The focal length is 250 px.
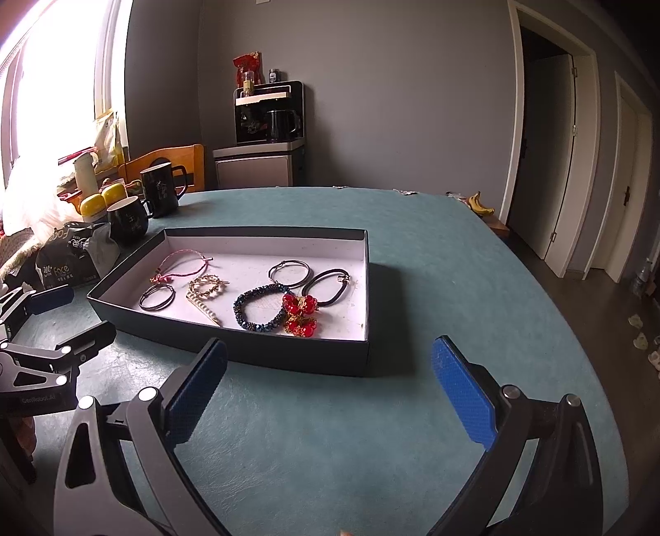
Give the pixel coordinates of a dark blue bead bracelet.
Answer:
(260, 306)

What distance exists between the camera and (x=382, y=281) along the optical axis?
0.910 feet

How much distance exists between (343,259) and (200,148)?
27.09 inches

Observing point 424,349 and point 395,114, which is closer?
point 424,349

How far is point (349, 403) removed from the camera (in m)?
0.16

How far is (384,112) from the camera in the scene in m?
1.19

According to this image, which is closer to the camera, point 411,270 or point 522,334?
point 522,334

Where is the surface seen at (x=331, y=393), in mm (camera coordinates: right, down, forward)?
(4, 87, 166)

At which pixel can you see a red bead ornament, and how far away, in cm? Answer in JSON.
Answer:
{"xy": [301, 315], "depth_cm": 21.5}

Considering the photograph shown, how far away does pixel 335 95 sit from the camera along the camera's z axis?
1165 millimetres

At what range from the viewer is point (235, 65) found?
1.07 m

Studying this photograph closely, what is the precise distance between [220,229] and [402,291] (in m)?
0.24

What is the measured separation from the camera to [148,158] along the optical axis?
0.70m

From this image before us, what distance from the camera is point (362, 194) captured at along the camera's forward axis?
551 mm

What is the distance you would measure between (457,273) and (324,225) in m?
0.22

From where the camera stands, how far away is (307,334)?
20.4 centimetres

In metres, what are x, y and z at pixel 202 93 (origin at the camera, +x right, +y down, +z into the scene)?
(-0.790, -1.131, 1.182)

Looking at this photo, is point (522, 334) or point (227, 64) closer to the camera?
point (522, 334)

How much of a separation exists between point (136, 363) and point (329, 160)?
142.0 centimetres

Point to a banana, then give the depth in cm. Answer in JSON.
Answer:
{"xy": [477, 205], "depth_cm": 105.3}

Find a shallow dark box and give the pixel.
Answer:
[230,348]
